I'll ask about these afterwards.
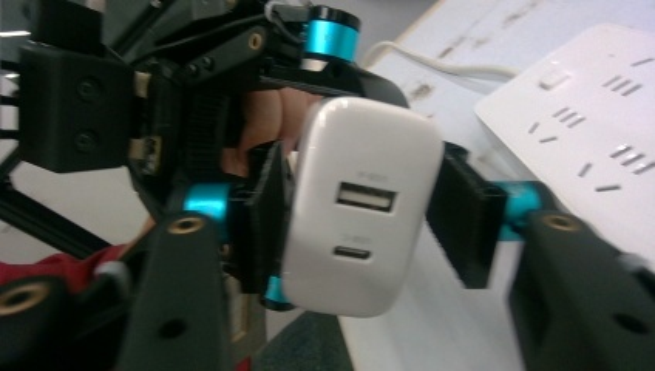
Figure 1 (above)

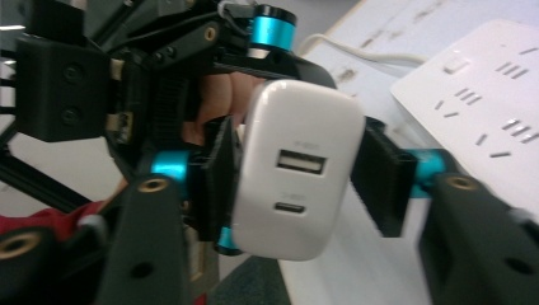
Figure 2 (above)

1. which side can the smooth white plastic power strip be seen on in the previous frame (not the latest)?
right
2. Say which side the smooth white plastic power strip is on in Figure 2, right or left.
right
